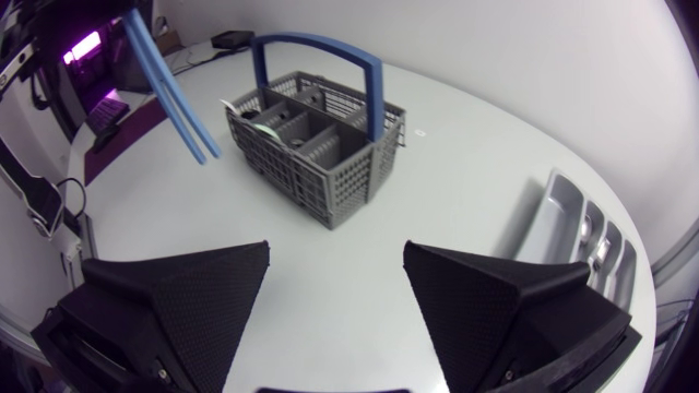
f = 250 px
What is the depth value of the spot at (178, 9)? Answer in a sentence.
Answer: It's roughly 1280 mm from the lens.
Length of the straight line joining the spot at (178, 9) and the spot at (310, 371)? Tell me briefly.
Answer: Looks like 2281 mm.
What distance separates the spot at (243, 239) from the camera? Answer in a sentence.
Answer: I'd estimate 321 mm.
closest to cam between the spot at (226, 188) and the spot at (281, 296)? Tell me briefly.
Answer: Closer: the spot at (281, 296)
Can you tell how far the spot at (310, 371) is from the camera? Tell me briefly.
Answer: Somewhere near 210 mm.
Compute the depth of the spot at (411, 176) in camera coordinates. Tell me briefly.
Answer: Approximately 388 mm.
